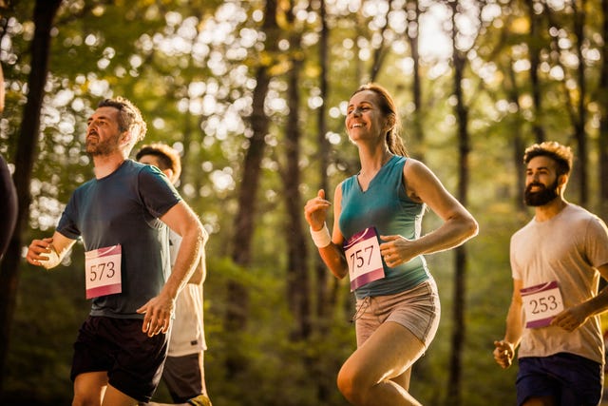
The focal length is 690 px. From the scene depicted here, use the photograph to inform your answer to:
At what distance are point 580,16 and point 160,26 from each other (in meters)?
8.54

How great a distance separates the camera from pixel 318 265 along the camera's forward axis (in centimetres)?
1473

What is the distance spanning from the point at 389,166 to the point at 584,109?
11240 millimetres

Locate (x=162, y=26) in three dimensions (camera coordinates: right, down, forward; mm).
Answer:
(-2115, -2649, 10398)

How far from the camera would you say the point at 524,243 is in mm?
4641

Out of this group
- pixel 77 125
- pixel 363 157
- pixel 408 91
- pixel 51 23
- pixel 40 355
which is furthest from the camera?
pixel 408 91

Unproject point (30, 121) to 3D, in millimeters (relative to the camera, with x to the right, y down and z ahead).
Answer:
(-2753, -823, 6992)

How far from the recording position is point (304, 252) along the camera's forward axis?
15.2 meters

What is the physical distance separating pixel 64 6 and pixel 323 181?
5.61 m

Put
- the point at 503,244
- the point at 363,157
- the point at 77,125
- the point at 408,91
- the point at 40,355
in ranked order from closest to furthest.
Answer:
1. the point at 363,157
2. the point at 77,125
3. the point at 40,355
4. the point at 503,244
5. the point at 408,91

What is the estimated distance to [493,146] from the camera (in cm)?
2086

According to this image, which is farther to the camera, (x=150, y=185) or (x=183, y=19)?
(x=183, y=19)

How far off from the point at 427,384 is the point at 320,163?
5.19m

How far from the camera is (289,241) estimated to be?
56.0 ft

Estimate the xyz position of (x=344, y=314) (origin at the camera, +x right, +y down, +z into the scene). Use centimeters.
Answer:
(93, 257, 1603)

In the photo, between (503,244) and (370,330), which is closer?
(370,330)

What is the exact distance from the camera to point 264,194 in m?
20.8

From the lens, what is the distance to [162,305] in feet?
10.6

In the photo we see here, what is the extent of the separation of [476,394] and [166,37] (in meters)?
10.4

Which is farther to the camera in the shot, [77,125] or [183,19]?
[183,19]

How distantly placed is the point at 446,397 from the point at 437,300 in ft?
36.4

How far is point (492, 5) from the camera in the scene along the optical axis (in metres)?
14.0

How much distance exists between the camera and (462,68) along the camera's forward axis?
13570 mm
